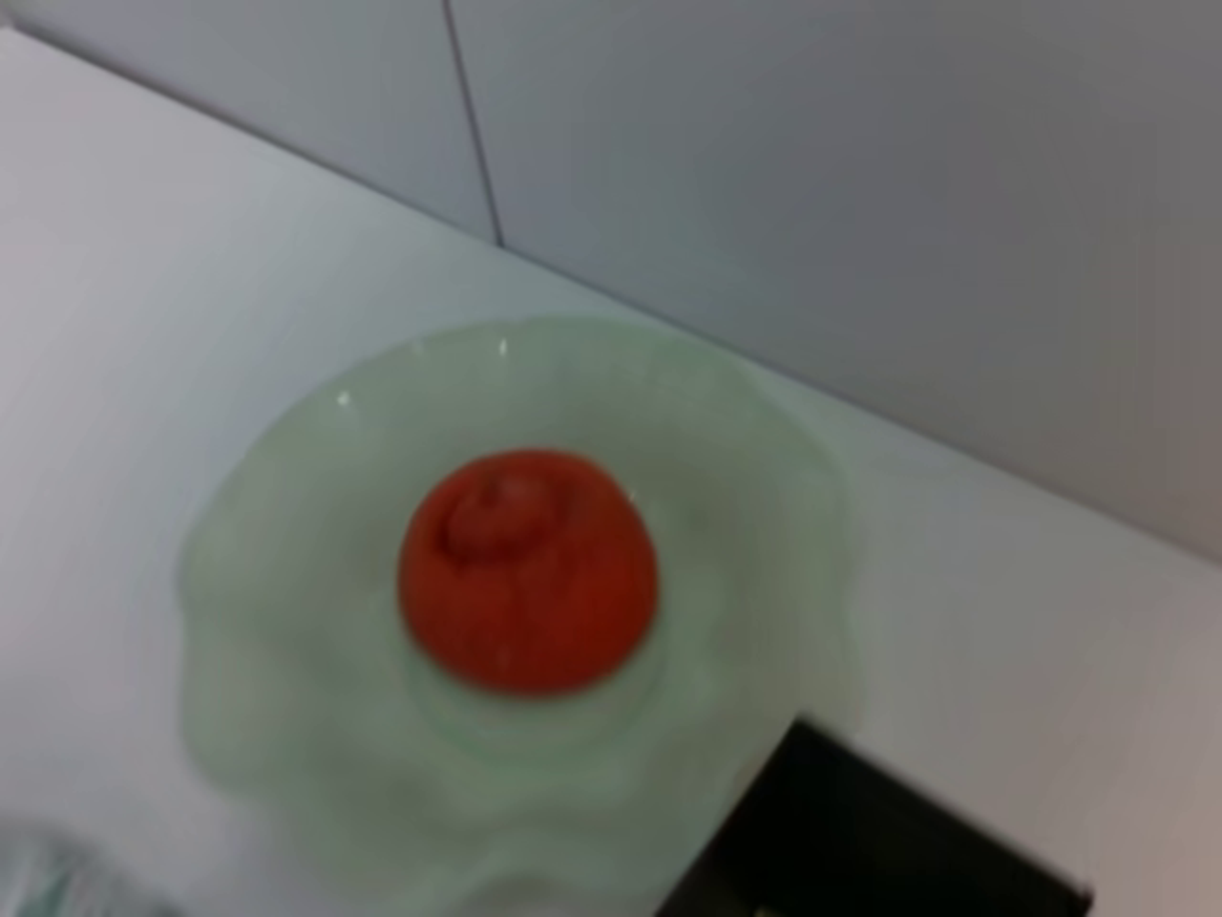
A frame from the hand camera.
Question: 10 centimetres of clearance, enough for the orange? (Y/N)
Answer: Y

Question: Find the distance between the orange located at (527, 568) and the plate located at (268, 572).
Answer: 9.1 centimetres

